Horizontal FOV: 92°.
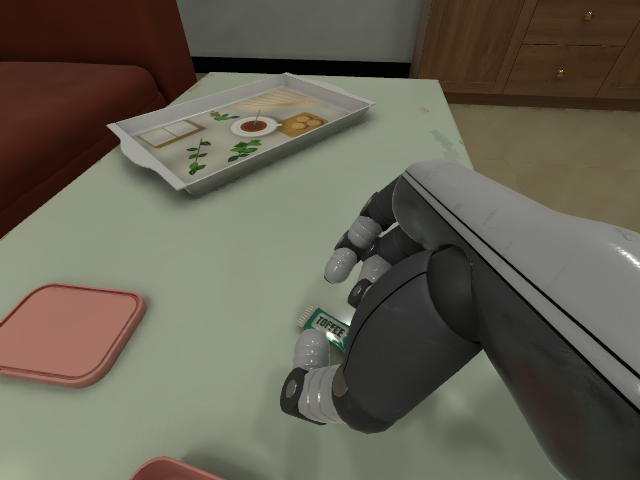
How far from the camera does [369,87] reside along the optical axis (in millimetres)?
735

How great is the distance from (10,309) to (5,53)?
872 millimetres

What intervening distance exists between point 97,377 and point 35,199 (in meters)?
0.405

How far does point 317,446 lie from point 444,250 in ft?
0.611

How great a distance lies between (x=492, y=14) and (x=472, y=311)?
189.1cm

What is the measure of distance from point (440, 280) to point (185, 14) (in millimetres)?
2543

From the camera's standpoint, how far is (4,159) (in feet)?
1.467

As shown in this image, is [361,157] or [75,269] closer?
[75,269]

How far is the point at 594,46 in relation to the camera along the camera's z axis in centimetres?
146.8

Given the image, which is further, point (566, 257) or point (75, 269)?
point (75, 269)

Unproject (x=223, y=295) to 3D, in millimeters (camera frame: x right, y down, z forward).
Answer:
(-97, 56, 311)

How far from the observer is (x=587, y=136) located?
1.463 metres

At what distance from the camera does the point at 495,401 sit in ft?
0.780

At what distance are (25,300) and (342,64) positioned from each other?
2170 mm

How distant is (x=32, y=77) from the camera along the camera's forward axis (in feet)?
2.159

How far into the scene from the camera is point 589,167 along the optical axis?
4.163 feet

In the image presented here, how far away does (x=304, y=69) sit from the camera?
6.868 ft

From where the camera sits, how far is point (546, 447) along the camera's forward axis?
7.2 centimetres

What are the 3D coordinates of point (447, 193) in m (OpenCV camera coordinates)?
(0.049, -0.018, 0.119)

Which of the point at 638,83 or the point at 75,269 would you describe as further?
the point at 638,83

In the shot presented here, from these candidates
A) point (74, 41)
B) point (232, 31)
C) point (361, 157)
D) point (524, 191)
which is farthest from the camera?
point (232, 31)

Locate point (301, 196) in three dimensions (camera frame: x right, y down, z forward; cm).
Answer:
(-2.6, -6.0, 42.9)

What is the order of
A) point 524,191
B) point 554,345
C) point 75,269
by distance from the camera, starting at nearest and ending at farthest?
point 554,345 < point 75,269 < point 524,191
